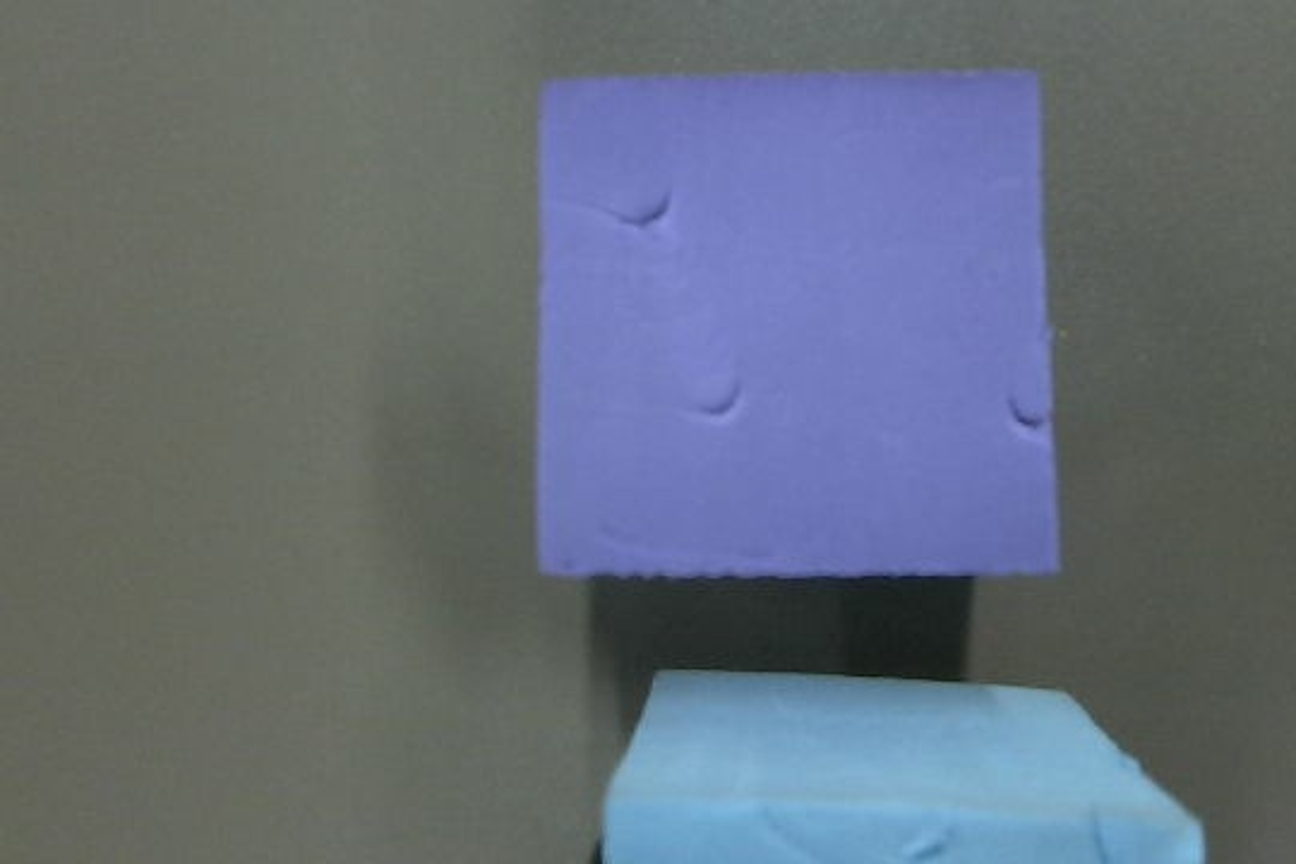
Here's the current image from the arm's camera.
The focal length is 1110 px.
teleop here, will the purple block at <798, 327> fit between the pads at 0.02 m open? No
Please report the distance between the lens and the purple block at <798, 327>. 0.131 m
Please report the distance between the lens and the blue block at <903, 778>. 0.125 m
